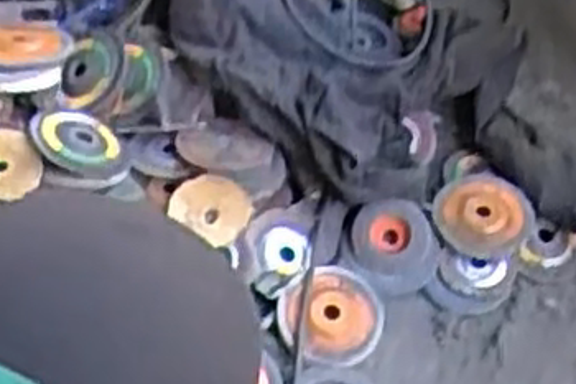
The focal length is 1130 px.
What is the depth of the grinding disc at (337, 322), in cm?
104.0
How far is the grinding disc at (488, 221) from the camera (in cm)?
110.7
